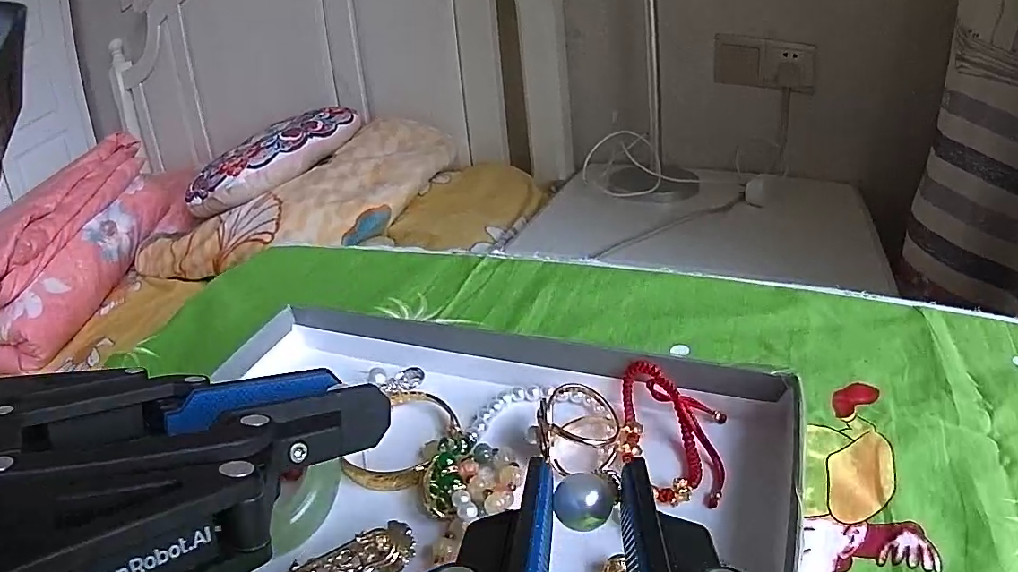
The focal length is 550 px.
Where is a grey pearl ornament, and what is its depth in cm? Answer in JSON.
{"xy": [586, 502], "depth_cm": 11.8}
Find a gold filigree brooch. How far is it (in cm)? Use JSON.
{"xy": [344, 560], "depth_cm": 19.1}
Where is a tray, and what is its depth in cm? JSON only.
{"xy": [792, 466], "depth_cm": 19.4}
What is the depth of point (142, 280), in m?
0.830
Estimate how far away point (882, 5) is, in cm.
68.3
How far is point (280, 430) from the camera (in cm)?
11.1
